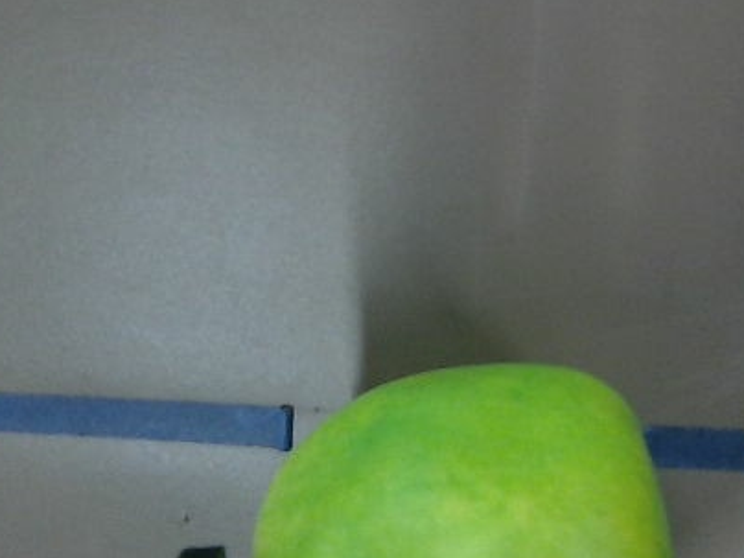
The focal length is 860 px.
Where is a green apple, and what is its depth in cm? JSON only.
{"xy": [463, 538], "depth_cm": 12.3}
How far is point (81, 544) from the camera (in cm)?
20.2
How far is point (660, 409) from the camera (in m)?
0.183
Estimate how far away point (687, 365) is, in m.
0.180
